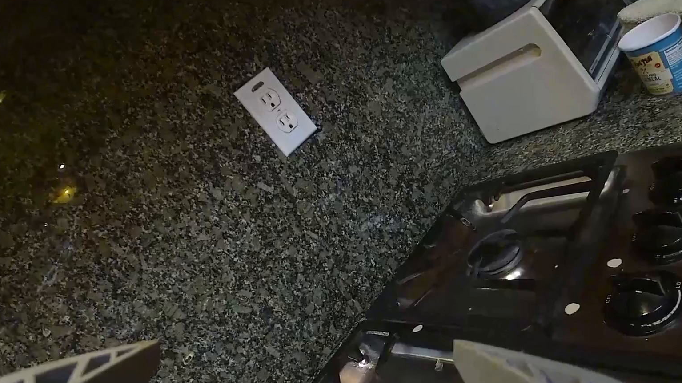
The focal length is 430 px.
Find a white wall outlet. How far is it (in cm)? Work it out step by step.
Position in the image: (264, 96)
Opposite edges: (250, 80), (302, 142)
Apparent size = √((302 - 250)² + (142 - 80)²) = 81 px
Real size ≈ 11.2 cm
Depth = focal length · real size / apparent size = 430 · 11.2 / 81 = 59.5 cm
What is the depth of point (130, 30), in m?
0.520
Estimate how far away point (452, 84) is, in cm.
76.4
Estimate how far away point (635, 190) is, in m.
0.408
